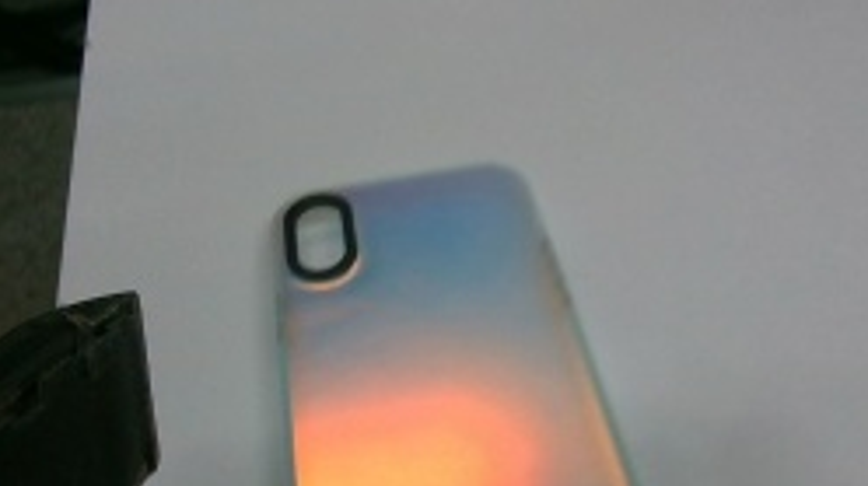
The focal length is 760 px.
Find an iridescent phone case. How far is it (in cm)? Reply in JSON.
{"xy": [449, 456], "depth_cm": 17.9}
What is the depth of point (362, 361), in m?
0.195
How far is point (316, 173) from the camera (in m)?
0.238
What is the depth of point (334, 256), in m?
0.216
